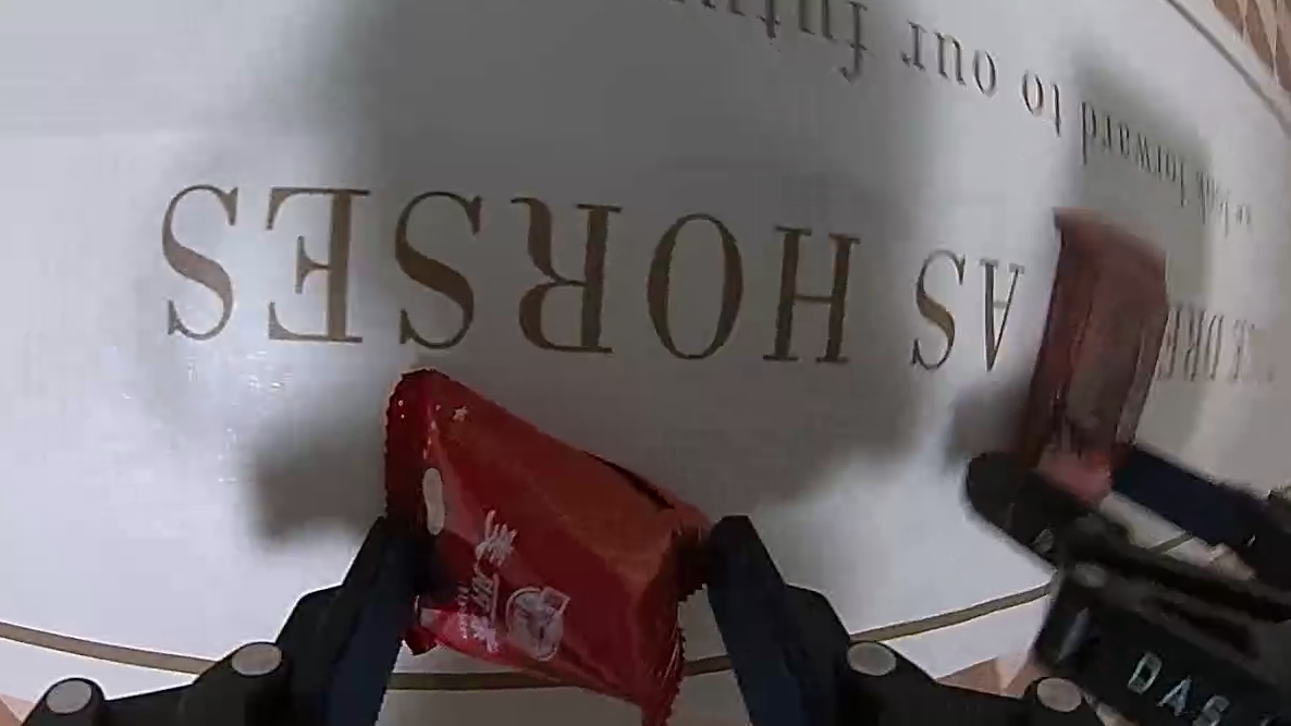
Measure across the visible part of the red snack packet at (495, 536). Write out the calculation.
Real size ≈ 4.9 cm
Opposite edges: (387, 497), (678, 602)
Apparent size = sqrt((678 - 387)^2 + (602 - 497)^2) = 309 px
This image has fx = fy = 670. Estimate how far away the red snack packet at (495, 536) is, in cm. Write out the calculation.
Distance from the camera = focal length * real size / apparent size = 670 * 4.9 / 309 = 10.6 cm
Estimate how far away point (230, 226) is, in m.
0.092
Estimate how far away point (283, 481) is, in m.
0.101
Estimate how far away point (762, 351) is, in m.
0.112
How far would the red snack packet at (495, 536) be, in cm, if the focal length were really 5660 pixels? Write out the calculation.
Distance from the camera = focal length * real size / apparent size = 5660 * 4.9 / 309 = 89.8 cm
